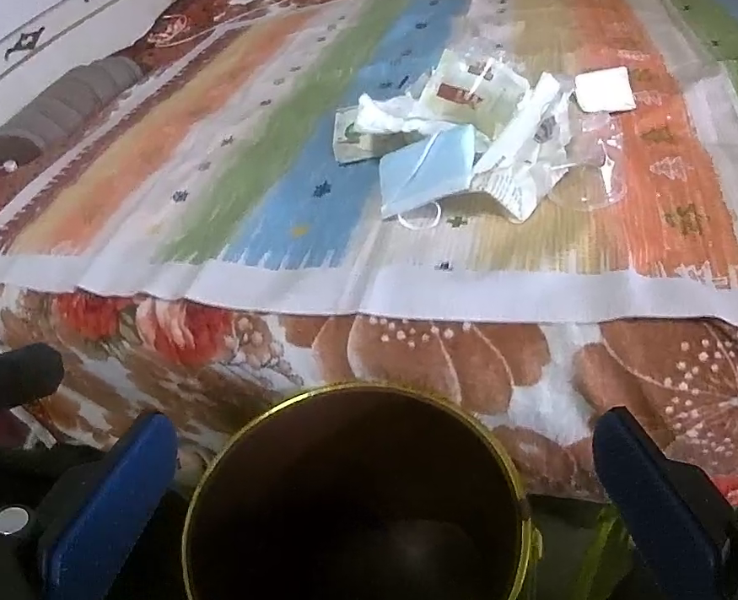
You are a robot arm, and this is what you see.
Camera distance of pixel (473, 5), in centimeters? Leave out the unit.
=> 78.0
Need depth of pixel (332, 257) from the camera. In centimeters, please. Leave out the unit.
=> 42.0
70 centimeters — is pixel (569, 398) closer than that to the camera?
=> yep
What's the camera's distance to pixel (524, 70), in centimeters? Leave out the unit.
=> 57.1
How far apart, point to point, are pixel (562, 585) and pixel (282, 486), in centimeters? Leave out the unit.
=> 50.3
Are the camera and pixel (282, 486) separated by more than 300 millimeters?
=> yep
